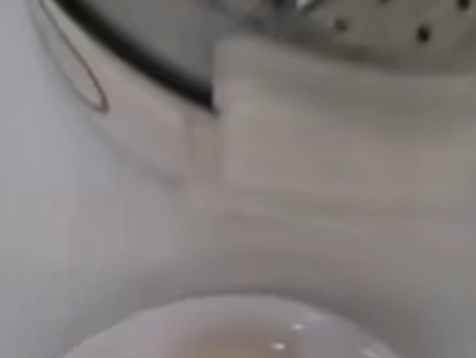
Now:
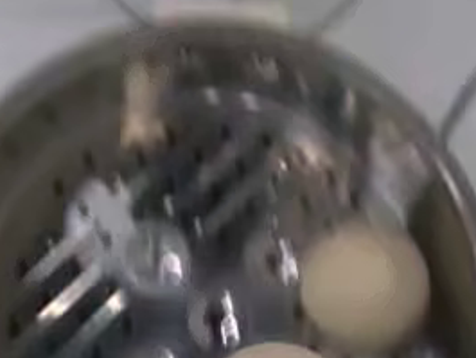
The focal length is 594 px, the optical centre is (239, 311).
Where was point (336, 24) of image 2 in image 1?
out of view
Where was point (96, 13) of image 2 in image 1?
out of view
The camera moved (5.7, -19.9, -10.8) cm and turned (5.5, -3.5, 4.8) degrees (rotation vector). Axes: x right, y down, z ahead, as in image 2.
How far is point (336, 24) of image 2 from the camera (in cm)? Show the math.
Match in image 1: out of view, so can't triangulate
Depth ≈ 52.1 cm
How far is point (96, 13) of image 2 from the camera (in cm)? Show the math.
Match in image 1: out of view, so can't triangulate
Depth ≈ 53.3 cm
